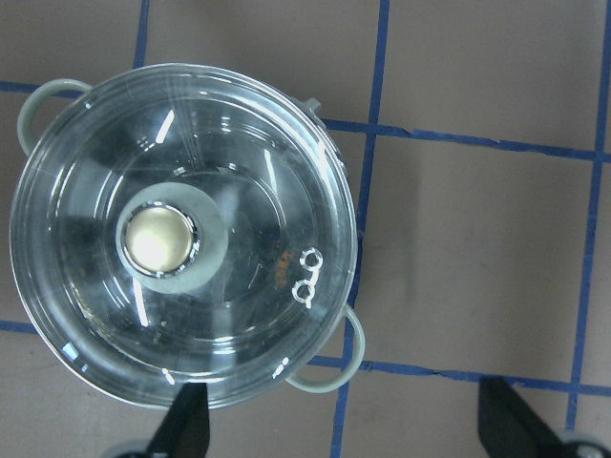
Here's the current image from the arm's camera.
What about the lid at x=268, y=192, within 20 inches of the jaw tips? yes
